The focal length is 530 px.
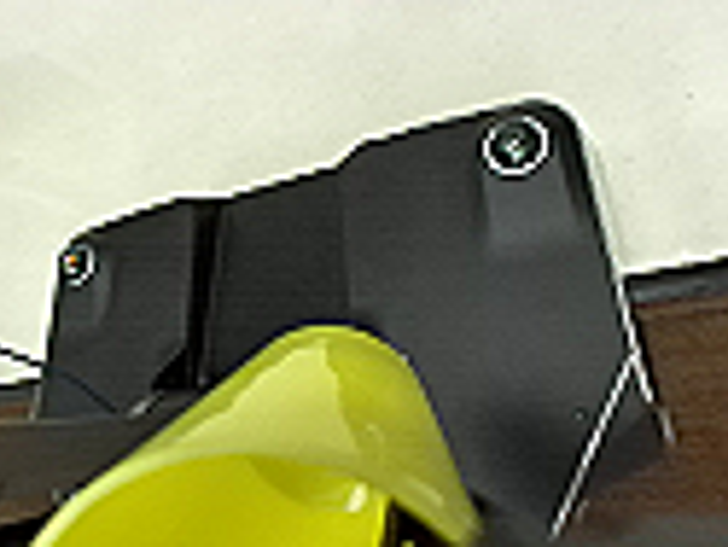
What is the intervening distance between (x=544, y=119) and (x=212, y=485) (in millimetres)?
438

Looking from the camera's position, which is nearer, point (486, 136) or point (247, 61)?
point (486, 136)

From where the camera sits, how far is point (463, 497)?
0.355 feet

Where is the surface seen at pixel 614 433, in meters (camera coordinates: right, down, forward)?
(0.182, 0.117, 0.386)

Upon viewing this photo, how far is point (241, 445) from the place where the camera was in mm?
94

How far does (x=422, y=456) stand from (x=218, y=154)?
89.2 centimetres

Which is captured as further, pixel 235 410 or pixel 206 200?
pixel 206 200

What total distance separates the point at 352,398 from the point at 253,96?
34.61 inches

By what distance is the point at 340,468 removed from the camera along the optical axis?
9.0 centimetres

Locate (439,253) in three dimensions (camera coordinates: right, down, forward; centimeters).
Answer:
(6.8, -1.8, 47.6)

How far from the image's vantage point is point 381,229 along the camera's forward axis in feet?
1.653

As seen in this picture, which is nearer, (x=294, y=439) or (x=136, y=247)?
(x=294, y=439)

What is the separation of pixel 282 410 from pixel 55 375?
0.628 meters

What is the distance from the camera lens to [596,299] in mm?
412

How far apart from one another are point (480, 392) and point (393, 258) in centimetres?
14.4

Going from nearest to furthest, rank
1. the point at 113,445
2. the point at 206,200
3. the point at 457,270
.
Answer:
1. the point at 113,445
2. the point at 457,270
3. the point at 206,200

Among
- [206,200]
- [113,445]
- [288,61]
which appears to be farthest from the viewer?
[288,61]

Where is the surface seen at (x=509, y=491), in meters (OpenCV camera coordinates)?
(0.108, 0.162, 0.392)

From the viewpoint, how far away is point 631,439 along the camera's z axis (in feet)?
1.302

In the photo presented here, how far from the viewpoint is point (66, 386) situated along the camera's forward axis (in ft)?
2.003

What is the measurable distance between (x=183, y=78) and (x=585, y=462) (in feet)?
3.005

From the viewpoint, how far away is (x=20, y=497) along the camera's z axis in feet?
0.714

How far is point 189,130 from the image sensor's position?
947mm
